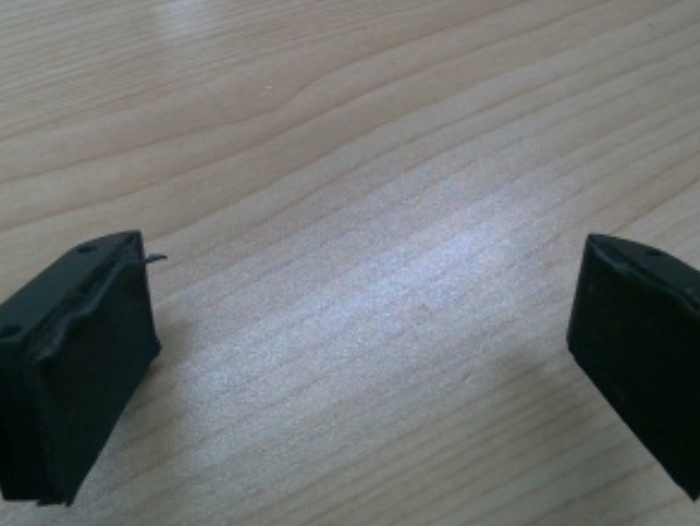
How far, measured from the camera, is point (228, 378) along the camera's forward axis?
103 millimetres

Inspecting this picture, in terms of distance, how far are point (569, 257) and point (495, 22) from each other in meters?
0.080

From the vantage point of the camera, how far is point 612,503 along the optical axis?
0.099 meters

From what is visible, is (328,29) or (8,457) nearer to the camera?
(8,457)

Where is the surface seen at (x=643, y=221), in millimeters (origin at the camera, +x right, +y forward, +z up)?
(73, 131, 10)

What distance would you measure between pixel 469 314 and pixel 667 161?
0.074 meters

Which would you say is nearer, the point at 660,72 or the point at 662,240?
the point at 662,240

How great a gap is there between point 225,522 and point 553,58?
148mm

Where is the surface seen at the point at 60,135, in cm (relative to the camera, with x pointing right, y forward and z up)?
(-7.2, 12.5, 3.2)

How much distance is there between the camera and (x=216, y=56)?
0.142 m

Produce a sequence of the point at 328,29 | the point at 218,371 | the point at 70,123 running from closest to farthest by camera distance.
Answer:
the point at 218,371 → the point at 70,123 → the point at 328,29

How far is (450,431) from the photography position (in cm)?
10.3

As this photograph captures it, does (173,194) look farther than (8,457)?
Yes

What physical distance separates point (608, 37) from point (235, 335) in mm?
143

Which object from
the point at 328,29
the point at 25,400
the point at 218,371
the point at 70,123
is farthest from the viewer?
the point at 328,29

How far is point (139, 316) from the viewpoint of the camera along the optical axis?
8.8cm

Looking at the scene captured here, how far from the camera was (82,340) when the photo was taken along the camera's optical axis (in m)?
0.071

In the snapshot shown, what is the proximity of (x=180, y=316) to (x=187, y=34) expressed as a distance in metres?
0.085

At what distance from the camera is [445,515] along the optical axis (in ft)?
0.314

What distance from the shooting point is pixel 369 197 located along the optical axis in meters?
0.126

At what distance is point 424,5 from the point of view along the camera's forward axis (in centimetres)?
15.9

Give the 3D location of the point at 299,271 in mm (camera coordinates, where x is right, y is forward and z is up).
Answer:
(-11, 115, -2)

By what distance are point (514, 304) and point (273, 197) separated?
0.199 ft
